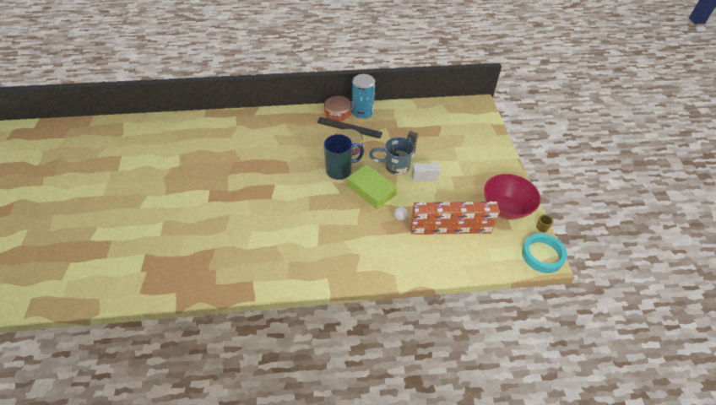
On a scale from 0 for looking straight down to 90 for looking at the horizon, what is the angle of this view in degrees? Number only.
40
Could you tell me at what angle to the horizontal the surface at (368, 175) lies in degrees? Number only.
0
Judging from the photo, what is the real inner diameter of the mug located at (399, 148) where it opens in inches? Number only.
2.9
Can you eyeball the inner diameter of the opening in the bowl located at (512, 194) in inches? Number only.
5.3
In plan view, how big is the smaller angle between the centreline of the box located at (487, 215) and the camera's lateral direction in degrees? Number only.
2
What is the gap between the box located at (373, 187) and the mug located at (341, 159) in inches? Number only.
0.8
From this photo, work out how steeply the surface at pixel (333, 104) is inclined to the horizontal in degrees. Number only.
0
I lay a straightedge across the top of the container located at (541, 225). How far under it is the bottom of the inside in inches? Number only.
1.0
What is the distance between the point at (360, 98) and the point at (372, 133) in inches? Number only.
4.3
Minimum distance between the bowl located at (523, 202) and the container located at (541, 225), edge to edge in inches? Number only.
0.8
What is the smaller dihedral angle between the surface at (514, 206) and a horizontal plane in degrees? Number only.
1
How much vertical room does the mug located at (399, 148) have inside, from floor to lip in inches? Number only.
2.8
